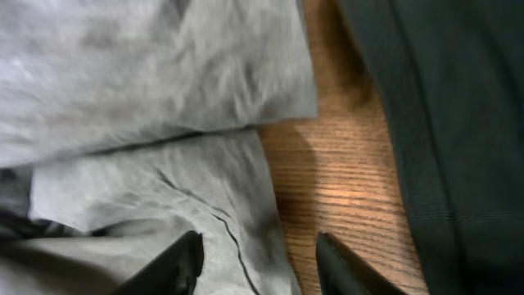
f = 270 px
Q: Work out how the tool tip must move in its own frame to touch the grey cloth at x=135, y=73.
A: 6.9 cm left, 4.7 cm up, 7.8 cm forward.
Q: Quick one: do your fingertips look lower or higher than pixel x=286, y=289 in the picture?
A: Higher.
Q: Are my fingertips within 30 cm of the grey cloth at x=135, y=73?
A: Yes.
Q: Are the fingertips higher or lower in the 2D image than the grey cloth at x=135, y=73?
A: Lower.
